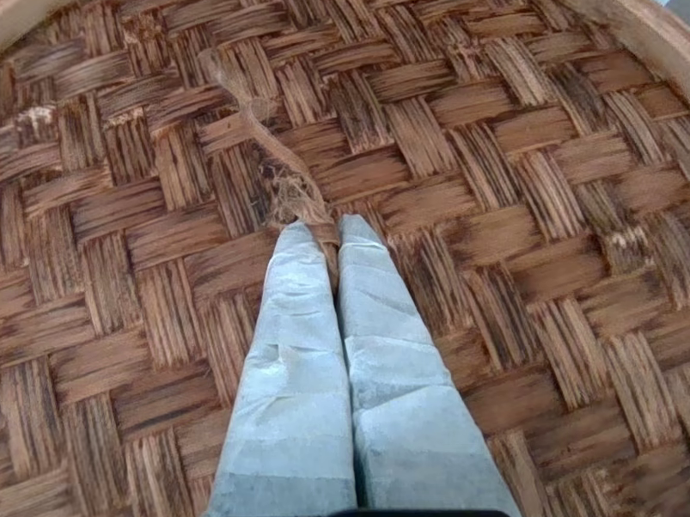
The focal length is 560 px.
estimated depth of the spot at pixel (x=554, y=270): 154 mm.
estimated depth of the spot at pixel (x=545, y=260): 155 mm.
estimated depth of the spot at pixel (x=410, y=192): 158 mm.
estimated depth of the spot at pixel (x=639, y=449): 139 mm.
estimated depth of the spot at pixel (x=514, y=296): 150 mm.
